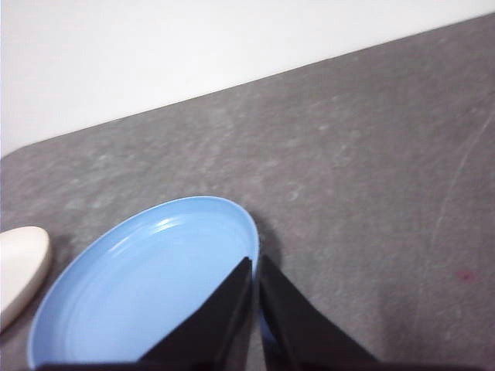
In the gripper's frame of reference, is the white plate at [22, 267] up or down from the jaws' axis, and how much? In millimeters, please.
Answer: 163 mm down
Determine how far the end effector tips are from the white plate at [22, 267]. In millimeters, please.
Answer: 395 mm
